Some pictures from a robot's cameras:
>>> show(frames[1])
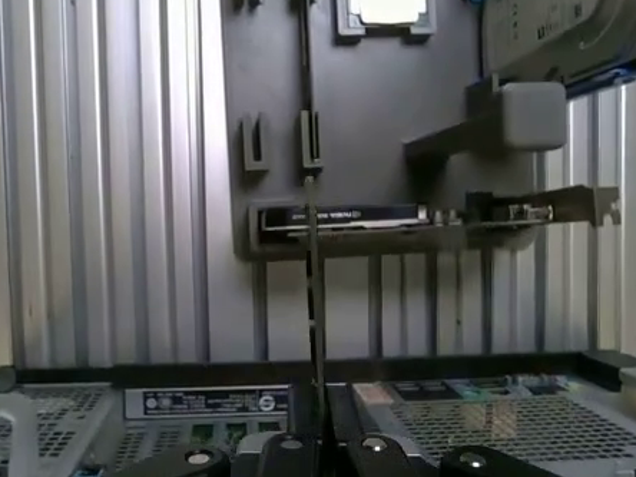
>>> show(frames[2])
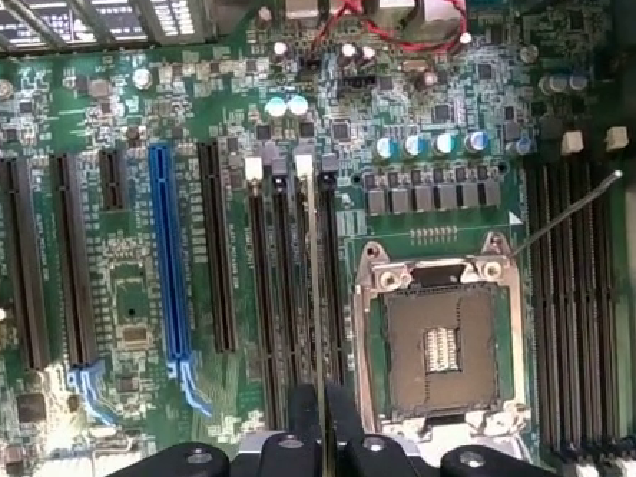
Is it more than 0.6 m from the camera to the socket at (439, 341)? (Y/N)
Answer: N
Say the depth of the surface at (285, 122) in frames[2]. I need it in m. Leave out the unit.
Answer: 0.247
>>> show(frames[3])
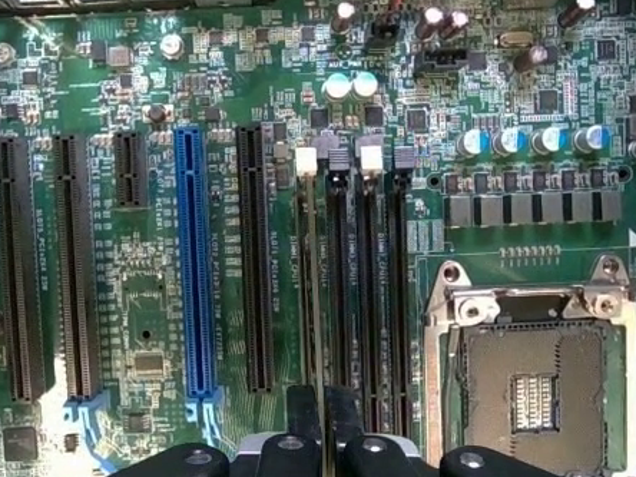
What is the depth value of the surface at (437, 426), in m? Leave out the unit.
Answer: 0.202
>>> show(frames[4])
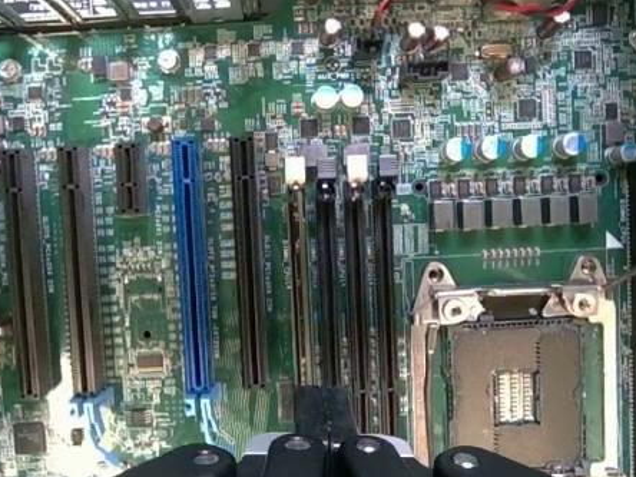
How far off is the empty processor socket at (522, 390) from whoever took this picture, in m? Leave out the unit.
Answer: 0.214
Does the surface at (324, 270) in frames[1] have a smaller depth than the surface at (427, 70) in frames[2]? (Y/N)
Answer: N
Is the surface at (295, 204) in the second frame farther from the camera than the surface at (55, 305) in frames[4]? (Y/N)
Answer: Y
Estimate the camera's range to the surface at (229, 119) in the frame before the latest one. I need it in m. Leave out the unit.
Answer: 0.196
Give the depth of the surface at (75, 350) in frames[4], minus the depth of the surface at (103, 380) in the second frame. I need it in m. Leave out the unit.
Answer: -0.044
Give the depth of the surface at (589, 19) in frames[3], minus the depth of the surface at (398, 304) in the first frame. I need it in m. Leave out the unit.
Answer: -0.193
